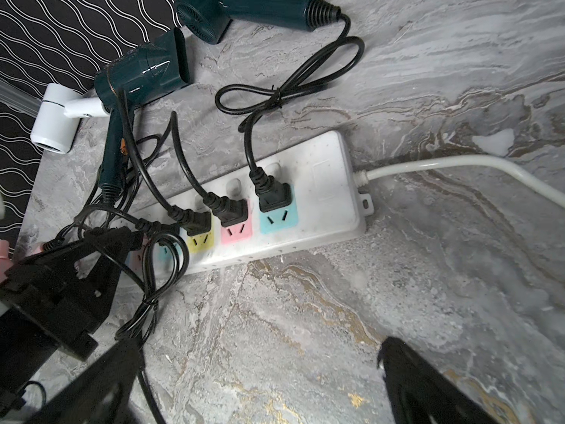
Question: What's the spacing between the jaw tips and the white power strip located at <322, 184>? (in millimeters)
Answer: 128

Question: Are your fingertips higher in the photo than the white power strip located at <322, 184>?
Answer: no

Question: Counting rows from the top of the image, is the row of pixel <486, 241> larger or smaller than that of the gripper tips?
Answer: smaller

